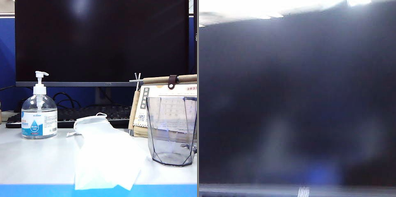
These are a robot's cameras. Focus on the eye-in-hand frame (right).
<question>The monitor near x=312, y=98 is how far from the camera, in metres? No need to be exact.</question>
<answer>About 0.56 m.</answer>
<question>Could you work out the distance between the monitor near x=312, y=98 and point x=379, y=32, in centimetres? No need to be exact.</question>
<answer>About 17 cm.</answer>
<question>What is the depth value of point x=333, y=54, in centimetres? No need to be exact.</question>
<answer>About 54 cm.</answer>
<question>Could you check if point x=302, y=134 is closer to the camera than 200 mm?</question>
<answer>No.</answer>
